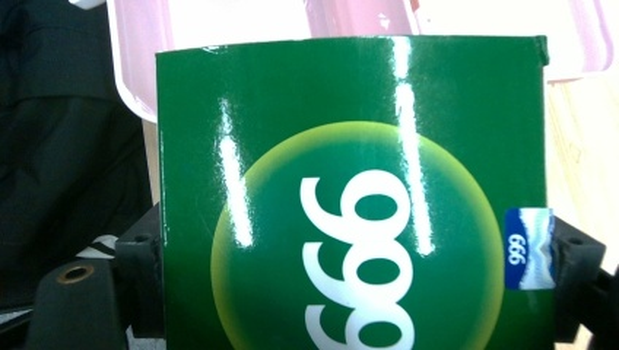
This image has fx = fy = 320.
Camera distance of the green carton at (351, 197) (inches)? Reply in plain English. That's 2.5 inches.
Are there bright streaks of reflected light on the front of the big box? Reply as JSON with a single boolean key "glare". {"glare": true}
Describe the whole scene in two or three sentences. A glossy green box printed with white digits fills much of the view, with black gripper parts on either side of it. Behind it are pale pink plastic containers on a light wooden surface. Dark fabric is visible on the left.
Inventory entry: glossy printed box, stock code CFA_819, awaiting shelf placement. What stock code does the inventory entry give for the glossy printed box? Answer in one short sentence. The stock code is CFA_819.
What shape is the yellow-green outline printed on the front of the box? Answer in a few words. A circle, partly out of view.
